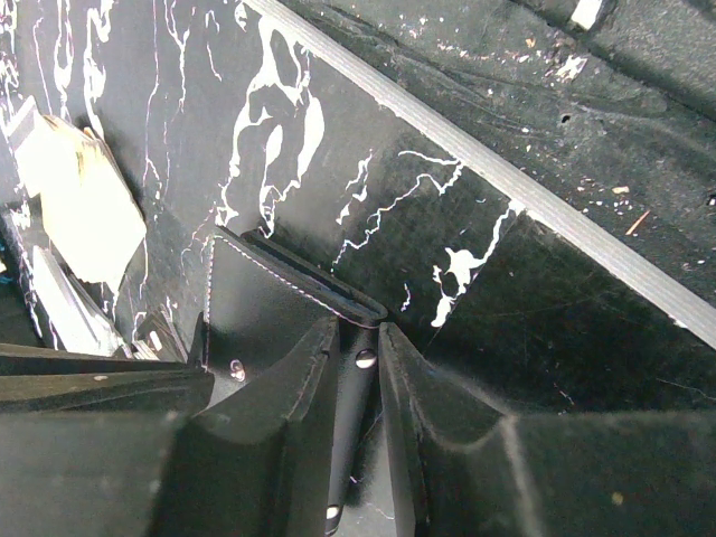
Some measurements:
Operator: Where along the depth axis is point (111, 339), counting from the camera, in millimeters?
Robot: The camera is 325 millimeters from point (111, 339).
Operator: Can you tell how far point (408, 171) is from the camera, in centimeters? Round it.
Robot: Close to 13 centimeters.
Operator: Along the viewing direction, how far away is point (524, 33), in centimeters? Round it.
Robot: 11 centimeters or so.
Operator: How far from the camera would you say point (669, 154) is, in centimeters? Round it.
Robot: I'd estimate 10 centimeters.
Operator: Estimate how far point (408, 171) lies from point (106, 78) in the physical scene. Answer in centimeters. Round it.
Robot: Straight line: 18 centimeters.
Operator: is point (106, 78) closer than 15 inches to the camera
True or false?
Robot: True
